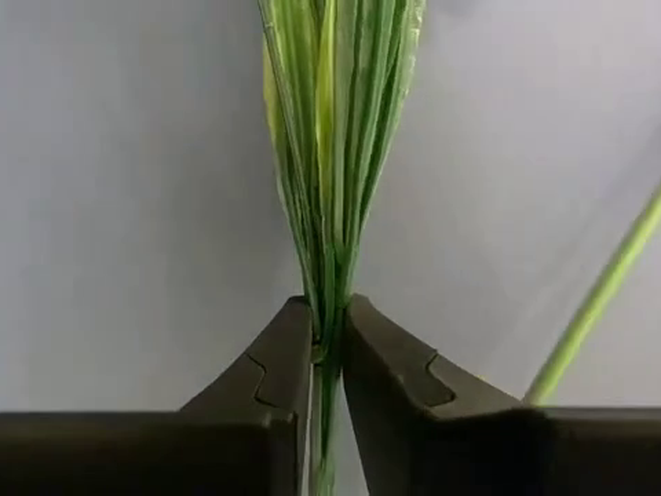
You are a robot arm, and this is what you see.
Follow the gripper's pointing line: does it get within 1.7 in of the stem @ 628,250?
no

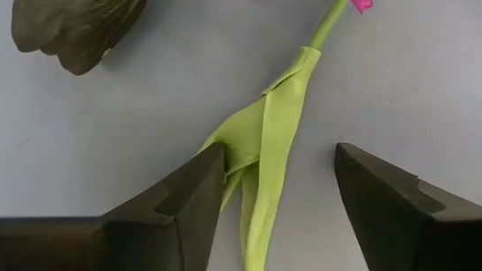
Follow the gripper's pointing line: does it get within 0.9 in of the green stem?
no

